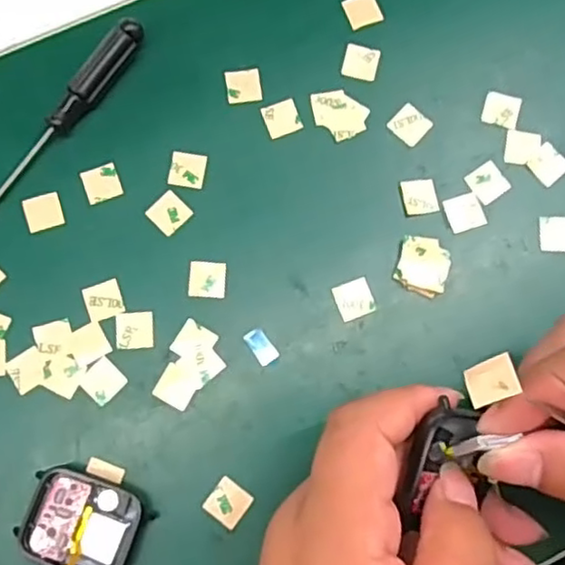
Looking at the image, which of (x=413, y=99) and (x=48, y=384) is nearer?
(x=48, y=384)

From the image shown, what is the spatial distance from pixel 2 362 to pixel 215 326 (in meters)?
0.091

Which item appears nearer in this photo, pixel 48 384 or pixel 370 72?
pixel 48 384

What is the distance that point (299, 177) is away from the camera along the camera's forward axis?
0.294 m

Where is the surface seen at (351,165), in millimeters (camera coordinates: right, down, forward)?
(31, -52, 295)

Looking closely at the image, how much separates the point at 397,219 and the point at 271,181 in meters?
0.058

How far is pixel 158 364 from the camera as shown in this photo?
0.276 meters

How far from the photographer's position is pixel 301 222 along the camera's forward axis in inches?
11.41

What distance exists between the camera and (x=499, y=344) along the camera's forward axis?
0.282m

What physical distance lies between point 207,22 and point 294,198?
0.305 ft

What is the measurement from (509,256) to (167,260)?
0.488 feet

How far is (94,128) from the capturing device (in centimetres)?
29.4

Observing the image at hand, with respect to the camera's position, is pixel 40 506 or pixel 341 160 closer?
pixel 40 506

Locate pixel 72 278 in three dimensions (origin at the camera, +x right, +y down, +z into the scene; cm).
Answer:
(-9.1, -0.2, 28.2)

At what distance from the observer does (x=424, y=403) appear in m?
0.224

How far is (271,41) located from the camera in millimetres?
304

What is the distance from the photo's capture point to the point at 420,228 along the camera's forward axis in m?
0.289

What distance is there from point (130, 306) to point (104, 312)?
0.036 ft

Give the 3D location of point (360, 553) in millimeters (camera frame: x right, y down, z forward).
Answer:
(23, 79, 193)

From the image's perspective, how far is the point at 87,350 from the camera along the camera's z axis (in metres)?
0.277

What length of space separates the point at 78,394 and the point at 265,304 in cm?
8.7
